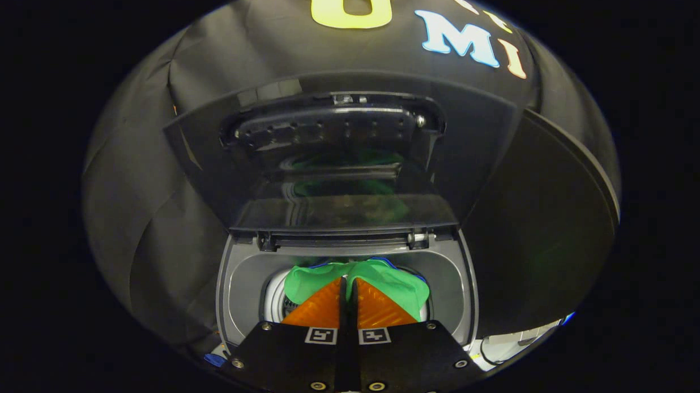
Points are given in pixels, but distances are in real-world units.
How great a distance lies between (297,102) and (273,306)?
1.126 ft

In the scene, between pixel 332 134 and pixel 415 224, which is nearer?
pixel 332 134

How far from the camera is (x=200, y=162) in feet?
0.51

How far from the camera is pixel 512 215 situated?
8.95 inches

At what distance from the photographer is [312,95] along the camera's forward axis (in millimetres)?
122

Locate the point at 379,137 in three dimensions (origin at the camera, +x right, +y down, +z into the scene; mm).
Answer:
(25, -58, 151)

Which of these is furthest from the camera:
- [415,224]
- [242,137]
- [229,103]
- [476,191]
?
[415,224]

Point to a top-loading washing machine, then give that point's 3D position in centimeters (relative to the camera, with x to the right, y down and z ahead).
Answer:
(235, 285), at (-17.7, 15.4, 21.3)

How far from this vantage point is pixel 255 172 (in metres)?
0.17

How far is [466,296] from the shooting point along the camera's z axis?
18.6 cm

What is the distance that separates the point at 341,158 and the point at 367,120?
1.84 inches

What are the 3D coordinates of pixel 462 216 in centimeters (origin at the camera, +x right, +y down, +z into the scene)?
(16.1, 3.2, 23.0)

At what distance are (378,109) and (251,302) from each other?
13.38 inches

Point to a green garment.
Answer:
[397, 285]

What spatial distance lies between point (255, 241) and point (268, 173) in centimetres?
15.0

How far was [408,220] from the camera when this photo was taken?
23.7cm

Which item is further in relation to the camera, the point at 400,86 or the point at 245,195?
the point at 245,195

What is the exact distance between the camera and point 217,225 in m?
0.57

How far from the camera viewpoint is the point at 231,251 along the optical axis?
0.25m
